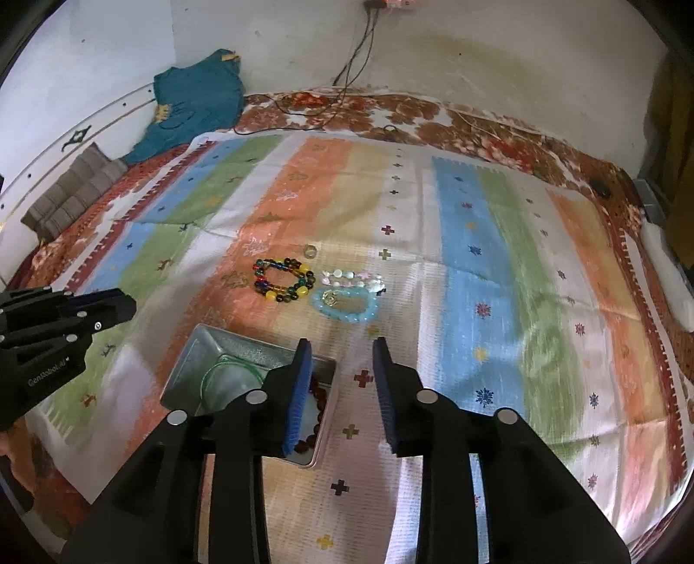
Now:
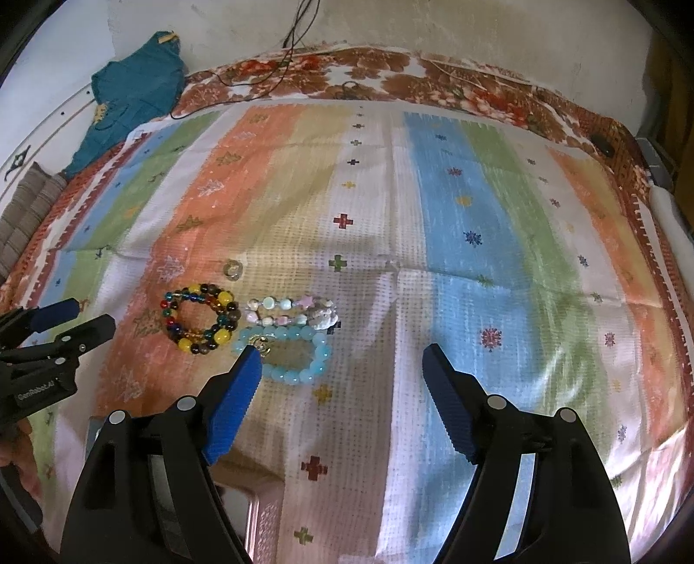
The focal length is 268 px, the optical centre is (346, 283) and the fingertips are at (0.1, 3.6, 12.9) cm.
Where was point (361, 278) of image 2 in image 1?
[399, 264]
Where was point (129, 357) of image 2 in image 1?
[217, 301]
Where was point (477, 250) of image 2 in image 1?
[477, 258]
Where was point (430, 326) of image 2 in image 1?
[443, 297]
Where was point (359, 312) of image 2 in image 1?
[397, 284]
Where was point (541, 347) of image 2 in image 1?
[520, 322]
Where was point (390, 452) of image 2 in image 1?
[417, 368]
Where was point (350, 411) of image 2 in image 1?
[391, 340]
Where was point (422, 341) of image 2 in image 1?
[437, 305]
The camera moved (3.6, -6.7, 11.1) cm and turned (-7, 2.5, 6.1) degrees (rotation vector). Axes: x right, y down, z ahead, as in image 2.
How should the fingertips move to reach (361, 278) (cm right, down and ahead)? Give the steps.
Match in image 1: (399, 264)
Lens distortion: small
Without the rotation = (399, 264) rotated by (7, -2.5, -6.1) degrees = (384, 226)
Shift in y = 226 - 278 = -52 px
Pixels from centre = 226 - 283 = -57 px
Depth = (focal length * move down - pixels from centre * move ahead) / shift = (268 * (-6.7) - (-57) * 11.1) / (-52) = (-1795.6 - (-632.7)) / (-52) = -1162.9 / (-52) = 22.4 cm
Right of the camera = (x - centre x) * depth / focal length = (361 - 346) * 22.4 / 268 = 1.3 cm
Down from the camera = (y - centre y) * depth / focal length = (278 - 283) * 22.4 / 268 = -0.4 cm
From the fingertips = (right, down, depth) - fingertips = (1.3, -0.4, 22.4) - (0.1, 3.6, 12.9) = (1.2, -4.0, 9.5) cm
Between the fingers? no
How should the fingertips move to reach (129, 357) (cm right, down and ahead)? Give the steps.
Match in image 1: (217, 301)
Lens distortion: too large to triangulate
Depth by eye ≈ 18.6 cm
Right of the camera ≈ -20.8 cm
Down from the camera ≈ 7.0 cm
From the fingertips = (right, down, depth) - fingertips = (-20.8, 7.0, 18.6) - (0.1, 3.6, 12.9) = (-20.9, 3.4, 5.7) cm
Between the fingers? no
